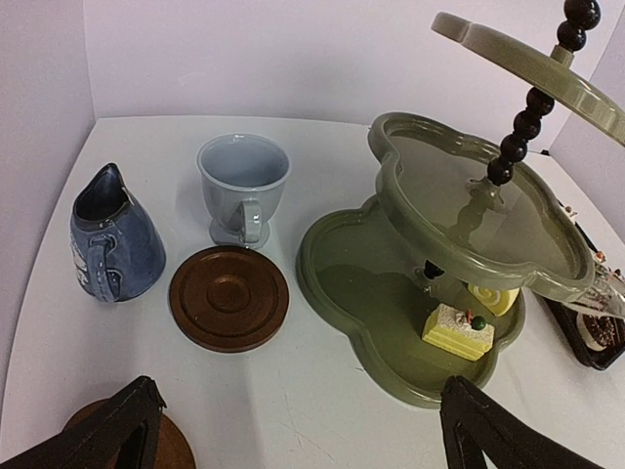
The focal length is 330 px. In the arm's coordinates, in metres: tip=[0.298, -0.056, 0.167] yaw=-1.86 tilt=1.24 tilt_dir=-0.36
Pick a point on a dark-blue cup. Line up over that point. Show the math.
Dark-blue cup: pixel (118, 249)
Spot straight below the gripper: (259, 454)
Offset right in the image ≈ -0.132 m
Offset up in the image ≈ 0.130 m
Image right, in the arm's axes = (cos(yaw), sin(yaw)) = (cos(-1.86), sin(-1.86)) = (-0.285, -0.958)
Image up, in the arm's axes = (-sin(yaw), cos(yaw)) = (0.958, -0.285)
Move = offset right · image right + offset up · image up = -0.132 · (-0.285, -0.958) + 0.130 · (0.958, -0.285) = (0.162, 0.089) m
Goal = tip + move = (0.298, -0.056) + (0.162, 0.089) = (0.460, 0.033) m
Distance to move = √(0.162² + 0.089²) = 0.185 m
Already lined up (within 0.02 m)? 0.185 ≥ 0.02, so no
